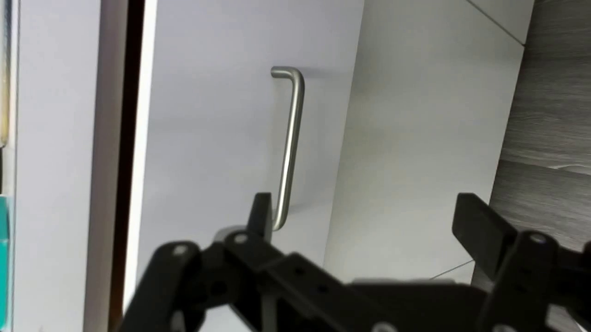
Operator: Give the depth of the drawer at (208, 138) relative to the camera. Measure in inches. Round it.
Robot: Maybe 8 inches.
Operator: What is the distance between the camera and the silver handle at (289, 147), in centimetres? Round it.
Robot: Estimated at 21 centimetres.
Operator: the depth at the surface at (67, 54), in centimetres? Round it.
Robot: Roughly 20 centimetres from the viewpoint.
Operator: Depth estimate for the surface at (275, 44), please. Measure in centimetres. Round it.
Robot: Its depth is about 22 centimetres.
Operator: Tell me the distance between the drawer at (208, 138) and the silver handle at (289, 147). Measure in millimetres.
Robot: About 50 millimetres apart.
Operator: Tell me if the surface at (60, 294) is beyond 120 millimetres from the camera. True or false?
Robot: true
